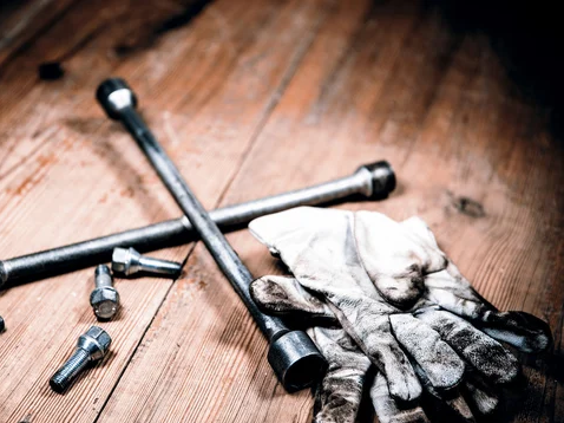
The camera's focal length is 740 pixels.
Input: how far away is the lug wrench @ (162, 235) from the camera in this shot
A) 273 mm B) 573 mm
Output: B
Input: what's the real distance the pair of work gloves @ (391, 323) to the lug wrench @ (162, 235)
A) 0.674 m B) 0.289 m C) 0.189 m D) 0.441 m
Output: C
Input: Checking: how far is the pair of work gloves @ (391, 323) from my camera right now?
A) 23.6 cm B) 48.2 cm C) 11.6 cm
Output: B
